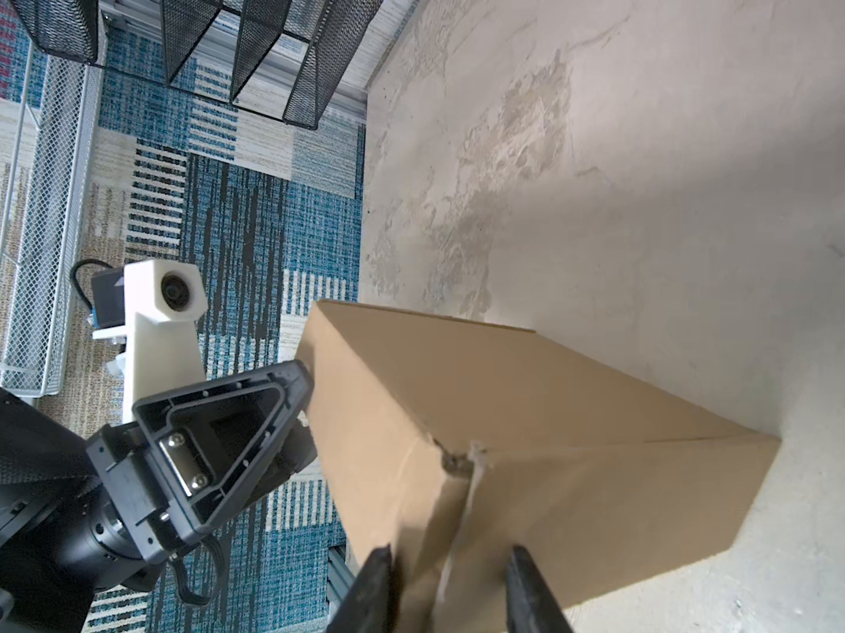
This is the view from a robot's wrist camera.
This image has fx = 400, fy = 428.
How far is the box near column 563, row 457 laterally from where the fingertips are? 1.1 inches to the right
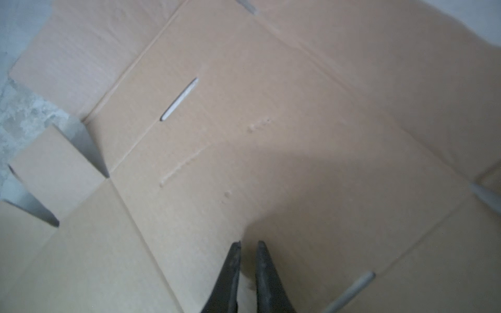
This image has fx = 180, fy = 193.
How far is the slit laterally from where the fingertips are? 1.9 inches to the left
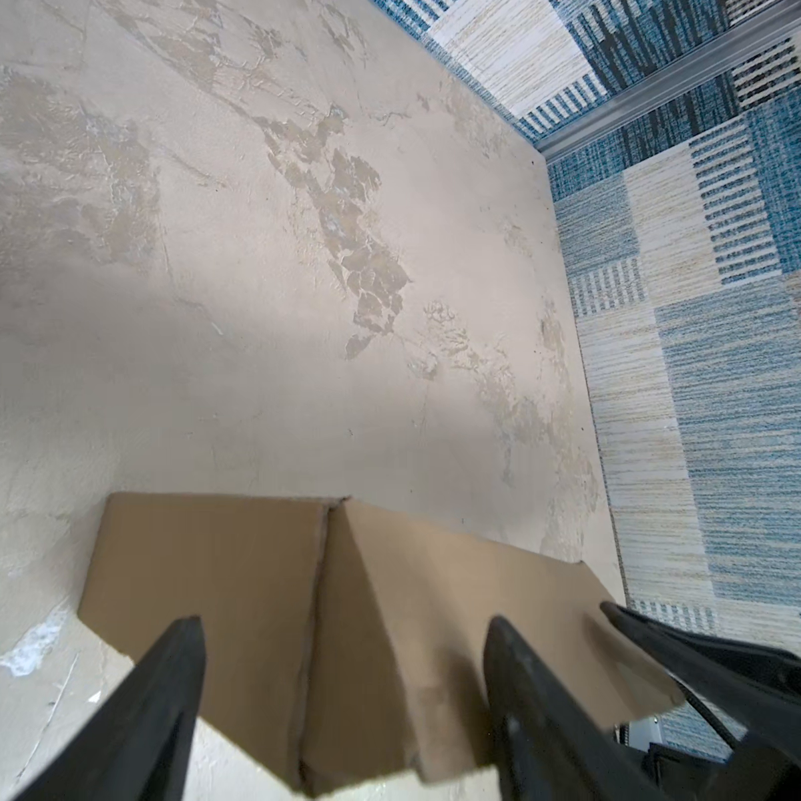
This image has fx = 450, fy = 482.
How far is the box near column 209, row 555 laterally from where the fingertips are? 1.4 inches to the left
